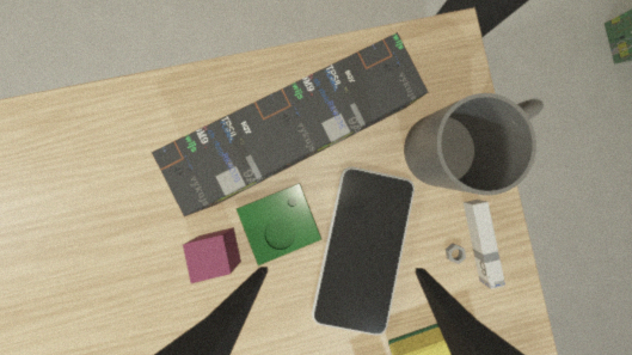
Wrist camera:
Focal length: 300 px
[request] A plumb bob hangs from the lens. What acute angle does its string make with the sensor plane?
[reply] 87 degrees
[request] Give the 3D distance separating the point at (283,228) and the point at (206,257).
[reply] 6.9 cm
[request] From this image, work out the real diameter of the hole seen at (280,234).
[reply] 2.8 cm
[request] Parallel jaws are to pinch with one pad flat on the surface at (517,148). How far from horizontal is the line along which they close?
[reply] 0 degrees
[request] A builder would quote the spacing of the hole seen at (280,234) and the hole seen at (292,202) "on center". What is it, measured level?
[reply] 3.1 cm
